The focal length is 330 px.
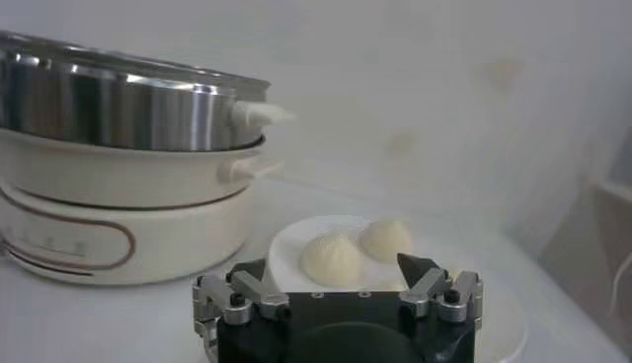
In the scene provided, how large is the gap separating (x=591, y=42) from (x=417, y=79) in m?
0.316

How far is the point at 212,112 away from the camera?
11.75 inches

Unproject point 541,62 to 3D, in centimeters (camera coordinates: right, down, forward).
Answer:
(42.9, -24.0, 61.9)

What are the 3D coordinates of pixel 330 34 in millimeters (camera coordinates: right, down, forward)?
(25, -321, 678)

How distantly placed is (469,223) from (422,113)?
257 millimetres

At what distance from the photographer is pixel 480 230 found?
2.292 ft

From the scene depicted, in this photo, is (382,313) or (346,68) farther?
(346,68)

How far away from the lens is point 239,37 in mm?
708

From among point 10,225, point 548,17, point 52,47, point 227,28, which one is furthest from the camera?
point 227,28

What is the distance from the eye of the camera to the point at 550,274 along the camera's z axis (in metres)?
0.693

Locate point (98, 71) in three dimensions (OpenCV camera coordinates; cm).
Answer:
(-16.7, -8.8, 24.5)

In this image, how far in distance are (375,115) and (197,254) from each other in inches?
19.02

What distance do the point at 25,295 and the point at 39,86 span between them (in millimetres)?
184

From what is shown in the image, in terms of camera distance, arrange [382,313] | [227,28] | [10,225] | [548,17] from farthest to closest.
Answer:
1. [227,28]
2. [548,17]
3. [10,225]
4. [382,313]

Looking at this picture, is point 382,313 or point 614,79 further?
point 614,79

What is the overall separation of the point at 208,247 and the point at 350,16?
0.554 m

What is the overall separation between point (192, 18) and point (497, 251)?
815 millimetres

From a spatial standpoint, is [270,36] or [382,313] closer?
[382,313]

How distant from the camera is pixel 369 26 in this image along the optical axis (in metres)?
0.663

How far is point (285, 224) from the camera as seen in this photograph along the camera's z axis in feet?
1.804

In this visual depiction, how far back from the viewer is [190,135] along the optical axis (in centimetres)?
29.0

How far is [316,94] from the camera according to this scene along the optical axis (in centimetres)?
70.5

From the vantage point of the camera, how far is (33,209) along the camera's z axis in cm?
27.9
